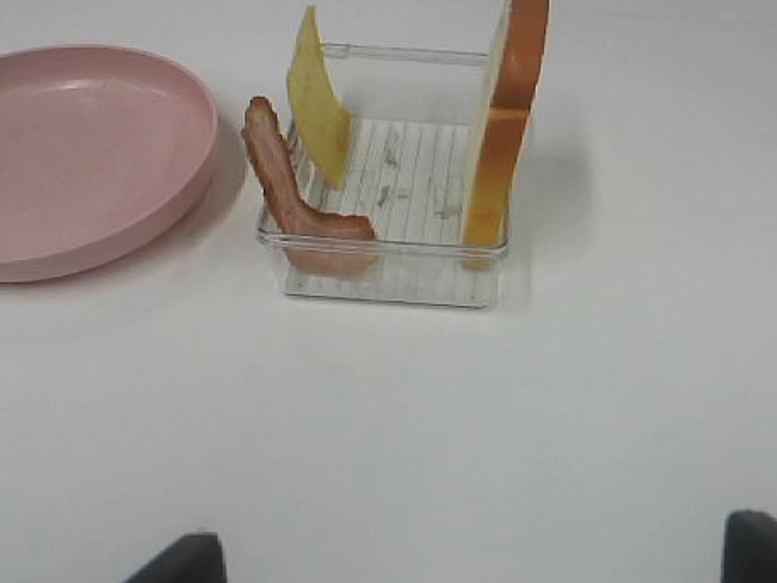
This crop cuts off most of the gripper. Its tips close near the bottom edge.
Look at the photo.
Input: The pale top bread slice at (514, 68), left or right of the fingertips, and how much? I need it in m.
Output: right by 0.032 meters
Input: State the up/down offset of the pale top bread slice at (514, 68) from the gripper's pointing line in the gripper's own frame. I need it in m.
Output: up by 0.057 meters
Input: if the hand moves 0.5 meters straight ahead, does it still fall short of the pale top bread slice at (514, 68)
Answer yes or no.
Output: no
